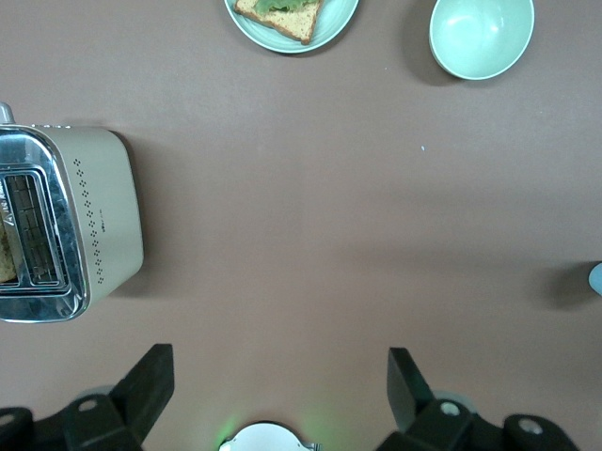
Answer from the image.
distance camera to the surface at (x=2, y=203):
44 centimetres.
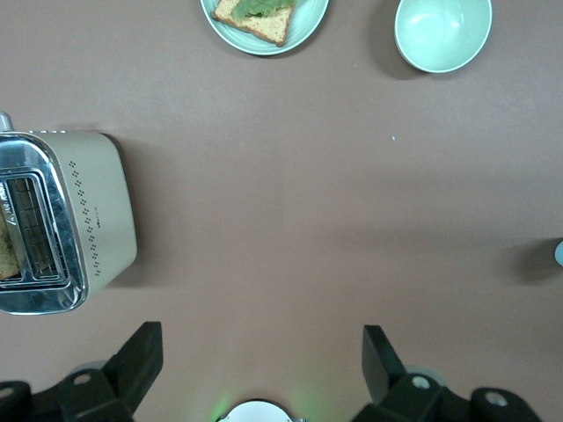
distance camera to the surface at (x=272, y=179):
60 centimetres.
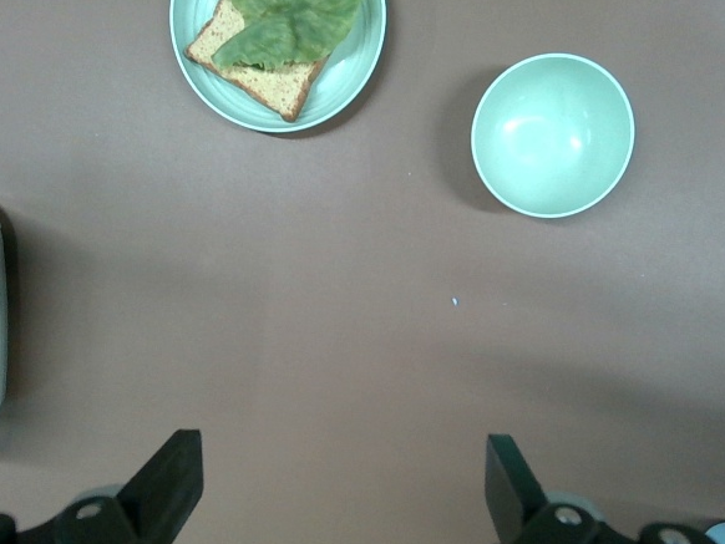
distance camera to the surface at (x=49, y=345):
53 centimetres.
